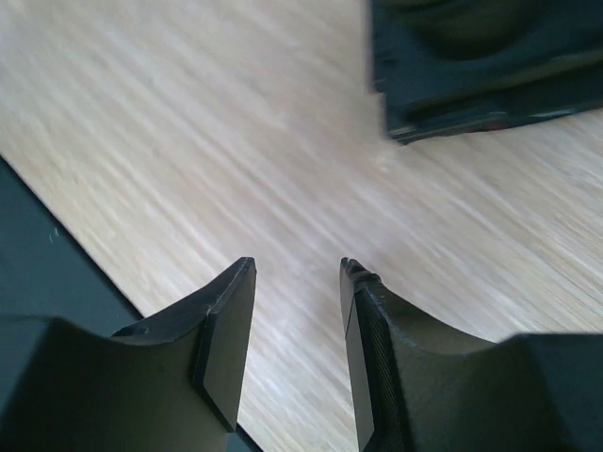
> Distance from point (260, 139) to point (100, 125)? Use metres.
0.141 metres
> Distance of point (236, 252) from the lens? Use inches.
10.0 inches
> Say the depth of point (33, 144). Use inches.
12.2 inches
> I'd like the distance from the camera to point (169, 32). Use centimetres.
29.3 centimetres
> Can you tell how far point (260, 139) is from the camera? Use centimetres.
26.1 centimetres
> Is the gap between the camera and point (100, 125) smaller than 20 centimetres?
No
